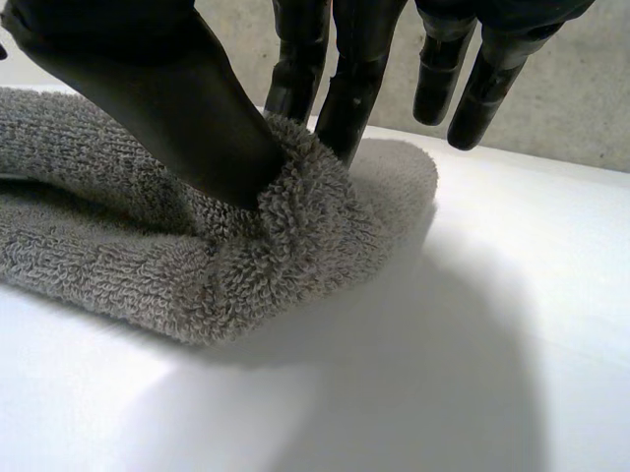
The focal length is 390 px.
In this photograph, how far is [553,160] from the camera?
1.909ft

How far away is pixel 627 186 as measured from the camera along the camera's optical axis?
0.476 meters

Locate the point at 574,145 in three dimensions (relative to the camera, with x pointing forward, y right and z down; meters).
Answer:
(0.571, 0.391, -0.131)

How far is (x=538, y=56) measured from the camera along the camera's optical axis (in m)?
0.560

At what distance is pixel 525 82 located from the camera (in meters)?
0.579

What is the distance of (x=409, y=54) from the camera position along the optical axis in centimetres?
64.6

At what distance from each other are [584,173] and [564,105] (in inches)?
4.45

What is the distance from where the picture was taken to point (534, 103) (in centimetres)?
58.1

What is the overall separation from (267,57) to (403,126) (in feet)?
1.031

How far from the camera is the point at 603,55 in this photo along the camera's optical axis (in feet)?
1.723

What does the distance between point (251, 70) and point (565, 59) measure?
1.834ft

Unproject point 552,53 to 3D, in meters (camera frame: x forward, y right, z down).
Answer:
(0.551, 0.346, -0.258)

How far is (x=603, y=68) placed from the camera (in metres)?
0.529

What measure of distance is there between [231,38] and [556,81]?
0.607 metres
